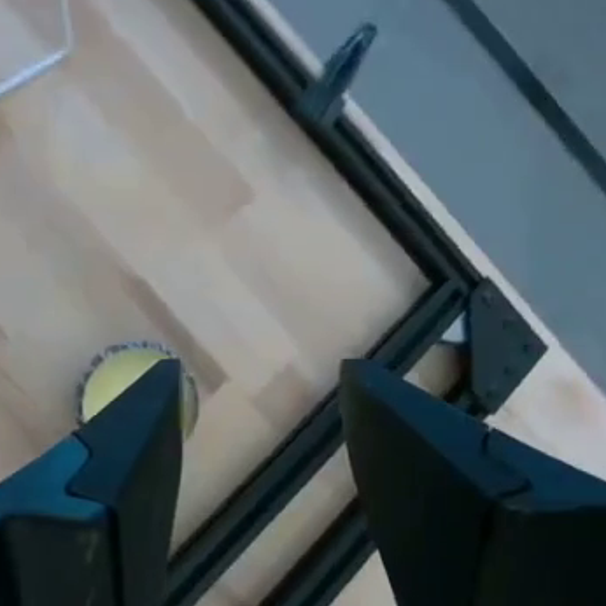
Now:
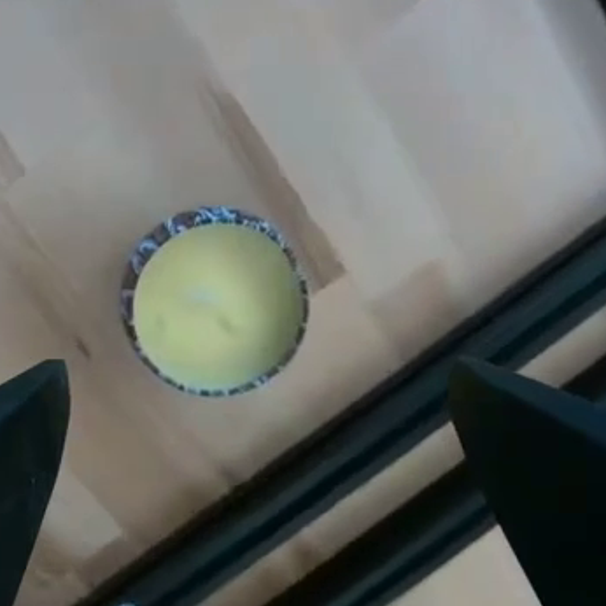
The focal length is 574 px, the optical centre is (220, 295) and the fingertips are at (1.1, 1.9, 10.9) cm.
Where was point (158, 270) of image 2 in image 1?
[97, 381]
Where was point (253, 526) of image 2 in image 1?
[190, 570]
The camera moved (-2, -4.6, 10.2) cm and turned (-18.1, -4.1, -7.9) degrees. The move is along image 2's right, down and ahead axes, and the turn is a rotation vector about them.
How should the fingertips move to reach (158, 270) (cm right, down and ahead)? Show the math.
In image 1: (97, 381)
Lens distortion: small
Corrected for the turn = (97, 381) rotated by (18.1, 4.1, 7.9) degrees = (141, 184)
Disparity in y = 184 − 270 = -86 px
Pixels from centre = 184 − 295 = -111 px
Depth = (focal length × move down − pixels from centre × move ahead) / disparity = (574 × (-4.6) − (-111) × 10.2) / (-86) = (-2640.4 − (-1132.2)) / (-86) = -1508.2 / (-86) = 17.5 cm
Right of the camera = (x − centre x) × depth / focal length = (158 − 220) × 17.5 / 574 = -1.9 cm
Down from the camera = (y − centre y) × depth / focal length = (270 − 295) × 17.5 / 574 = -0.8 cm
Offset = (right, down, depth) − fingertips = (-1.9, -0.8, 17.5) − (1.1, 1.9, 10.9) = (-3.0, -2.7, 6.6) cm
Would the fingertips close on that exact spot? no
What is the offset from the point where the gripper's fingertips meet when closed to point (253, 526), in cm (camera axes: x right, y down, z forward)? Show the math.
In image 1: (190, 570)
Lens distortion: small
Corrected for the turn = (190, 570) rotated by (18.1, 4.1, 7.9) degrees = (210, 367)
Disparity in y = 367 − 526 = -159 px
Pixels from centre = 367 − 295 = 72 px
Depth = (focal length × move down − pixels from centre × move ahead) / disparity = (574 × (-4.6) − 72 × 10.2) / (-159) = (-2640.4 − 734.4) / (-159) = -3374.8 / (-159) = 21.2 cm
Right of the camera = (x − centre x) × depth / focal length = (253 − 220) × 21.2 / 574 = 1.2 cm
Down from the camera = (y − centre y) × depth / focal length = (526 − 295) × 21.2 / 574 = 8.5 cm
Offset = (right, down, depth) − fingertips = (1.2, 8.5, 21.2) − (1.1, 1.9, 10.9) = (0.1, 6.6, 10.3) cm
Would the fingertips close on that exact spot? no
